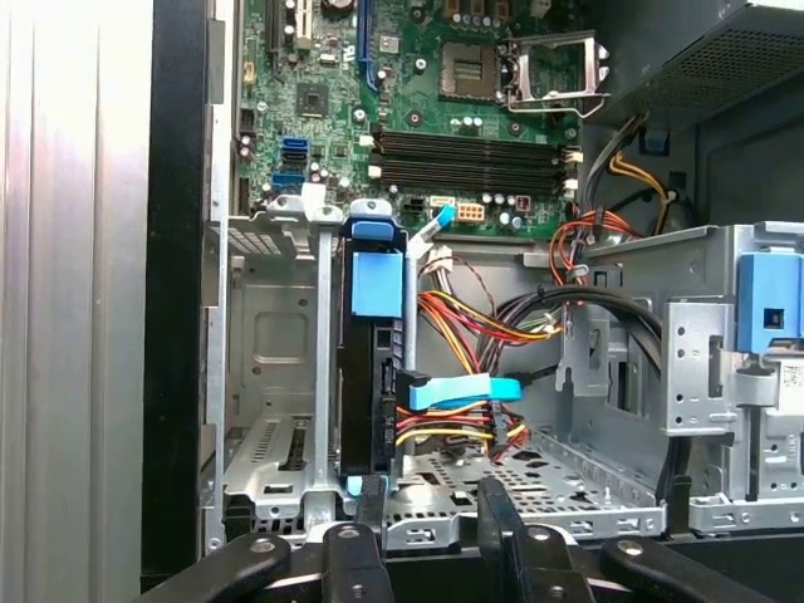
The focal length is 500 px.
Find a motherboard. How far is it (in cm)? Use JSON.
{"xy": [372, 97], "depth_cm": 35.1}
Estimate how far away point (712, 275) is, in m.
0.243
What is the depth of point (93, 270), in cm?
33.9
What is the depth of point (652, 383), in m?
0.286
